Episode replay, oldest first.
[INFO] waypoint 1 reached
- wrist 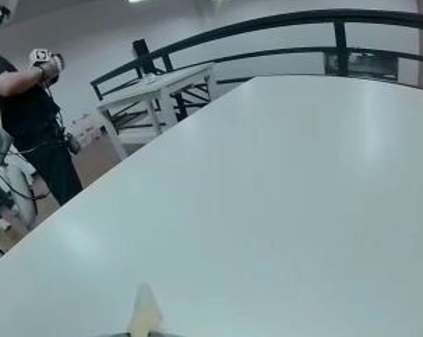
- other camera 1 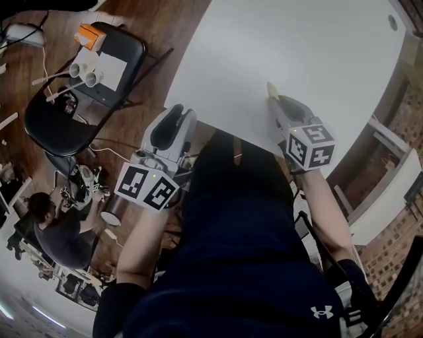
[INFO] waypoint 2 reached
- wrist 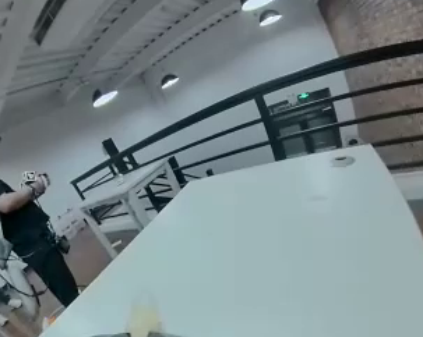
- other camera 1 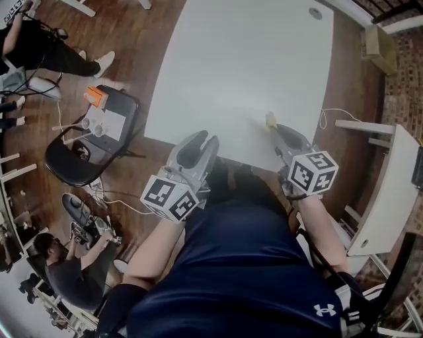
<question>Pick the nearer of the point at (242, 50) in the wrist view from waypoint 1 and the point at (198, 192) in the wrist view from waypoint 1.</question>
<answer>the point at (198, 192) in the wrist view from waypoint 1</answer>
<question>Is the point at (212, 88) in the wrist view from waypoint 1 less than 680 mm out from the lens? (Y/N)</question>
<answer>N</answer>
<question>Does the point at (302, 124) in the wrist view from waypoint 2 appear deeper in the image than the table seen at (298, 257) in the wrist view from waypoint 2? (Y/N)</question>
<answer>Y</answer>
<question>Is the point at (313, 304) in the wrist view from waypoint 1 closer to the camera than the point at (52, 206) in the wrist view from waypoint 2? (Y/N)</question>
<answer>Y</answer>
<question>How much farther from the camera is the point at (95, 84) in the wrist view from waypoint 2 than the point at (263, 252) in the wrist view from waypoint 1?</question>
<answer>4553 mm</answer>
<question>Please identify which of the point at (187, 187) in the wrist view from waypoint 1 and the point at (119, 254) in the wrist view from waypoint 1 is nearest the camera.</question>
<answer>the point at (119, 254) in the wrist view from waypoint 1</answer>
